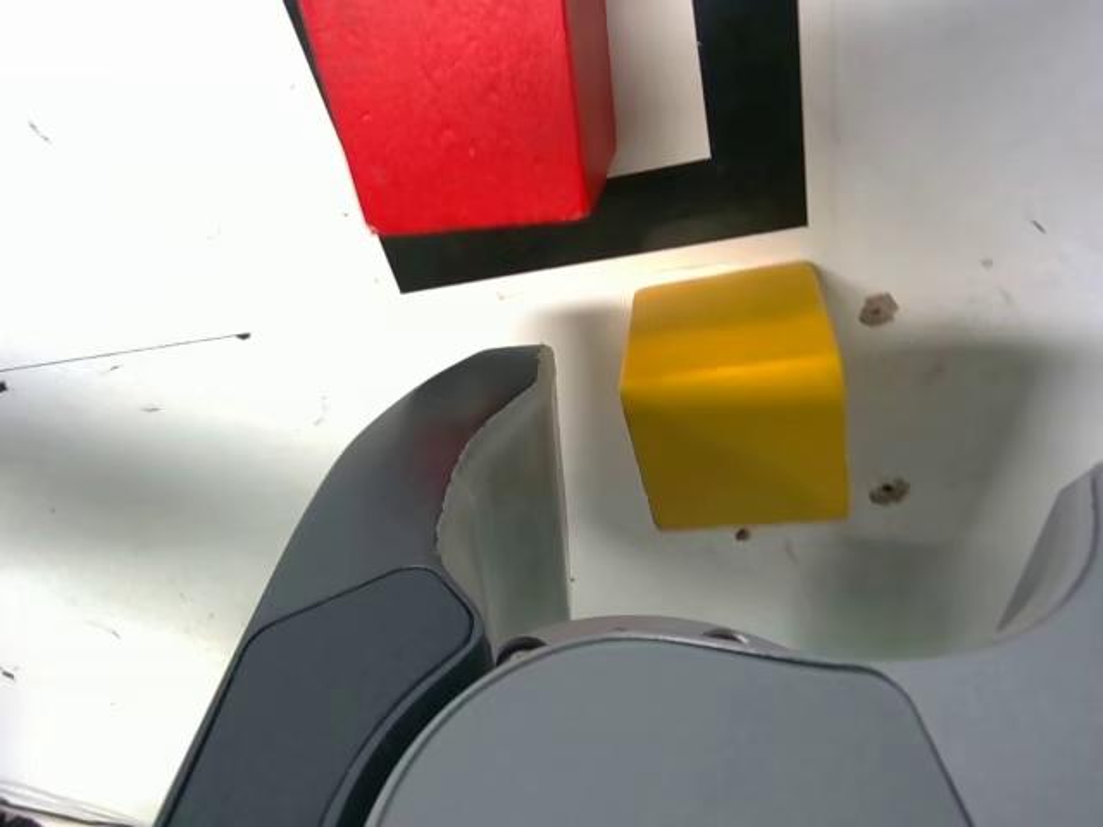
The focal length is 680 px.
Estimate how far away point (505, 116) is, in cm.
10.1
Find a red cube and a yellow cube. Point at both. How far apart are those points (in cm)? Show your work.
Red cube: pixel (473, 104), depth ≈ 10.0 cm
Yellow cube: pixel (733, 400), depth ≈ 11.5 cm
Difference in the image plane ≈ 6.2 cm
Depth difference = 11.5 − 10.0 = 1.5 cm
Straight-line distance = √(difference in the image plane² + depth difference²) = √(6.2² + 1.5²) = 6.4 cm
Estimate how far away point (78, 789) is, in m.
0.449
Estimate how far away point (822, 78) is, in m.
0.125
